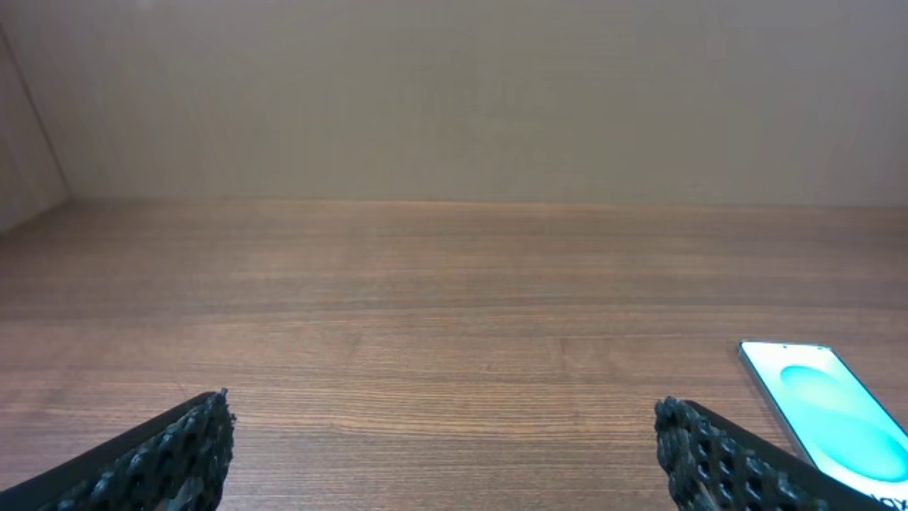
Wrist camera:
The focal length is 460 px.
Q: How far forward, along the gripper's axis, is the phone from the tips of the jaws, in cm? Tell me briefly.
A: 14.4 cm.
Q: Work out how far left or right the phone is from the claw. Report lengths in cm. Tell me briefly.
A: From here, 25.4 cm right.
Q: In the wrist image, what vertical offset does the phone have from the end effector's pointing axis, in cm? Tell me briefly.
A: 16.0 cm down.
